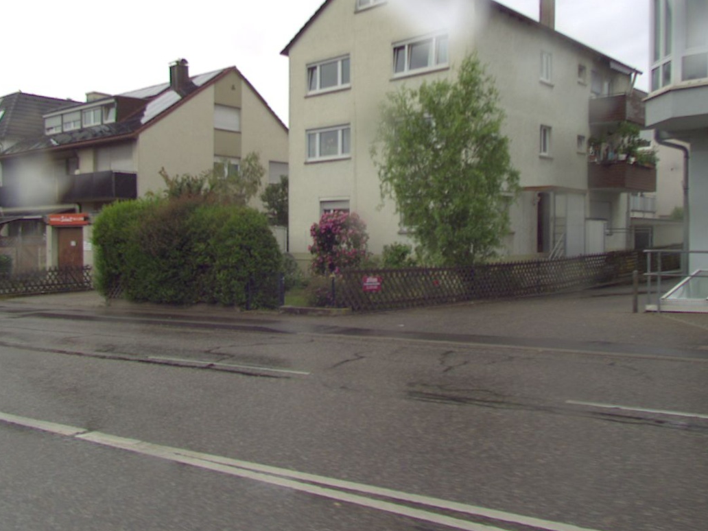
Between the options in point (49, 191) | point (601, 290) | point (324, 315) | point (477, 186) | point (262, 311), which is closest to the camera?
point (324, 315)

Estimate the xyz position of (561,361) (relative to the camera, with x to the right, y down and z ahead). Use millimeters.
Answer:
(2690, 1202, 9128)

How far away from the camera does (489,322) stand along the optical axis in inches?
499

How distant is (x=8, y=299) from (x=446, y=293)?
1451 cm

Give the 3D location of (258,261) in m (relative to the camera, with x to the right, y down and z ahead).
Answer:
(-2.24, -0.10, 15.95)

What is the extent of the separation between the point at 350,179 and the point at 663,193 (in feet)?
81.1

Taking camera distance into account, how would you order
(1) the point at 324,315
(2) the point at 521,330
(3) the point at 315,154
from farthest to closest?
(3) the point at 315,154 → (1) the point at 324,315 → (2) the point at 521,330

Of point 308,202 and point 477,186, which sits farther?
point 308,202

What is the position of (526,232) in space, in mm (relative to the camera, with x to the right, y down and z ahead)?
(6323, -1204, 25576)

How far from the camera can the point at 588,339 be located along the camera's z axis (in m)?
10.4

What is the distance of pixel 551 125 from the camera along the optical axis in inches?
1059

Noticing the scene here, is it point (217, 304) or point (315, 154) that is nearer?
point (217, 304)

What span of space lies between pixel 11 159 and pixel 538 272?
102ft

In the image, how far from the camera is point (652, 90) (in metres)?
14.3

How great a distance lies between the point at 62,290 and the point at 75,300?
398 cm

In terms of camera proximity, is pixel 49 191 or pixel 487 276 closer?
pixel 487 276

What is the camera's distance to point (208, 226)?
1622 centimetres

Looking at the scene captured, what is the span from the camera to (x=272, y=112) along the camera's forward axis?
38.0 metres

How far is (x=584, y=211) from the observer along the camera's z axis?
2629 cm

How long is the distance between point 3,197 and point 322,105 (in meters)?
23.3

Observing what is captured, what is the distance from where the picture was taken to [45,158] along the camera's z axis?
1476 inches

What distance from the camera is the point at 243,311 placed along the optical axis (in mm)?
15964

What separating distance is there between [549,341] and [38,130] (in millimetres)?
43672
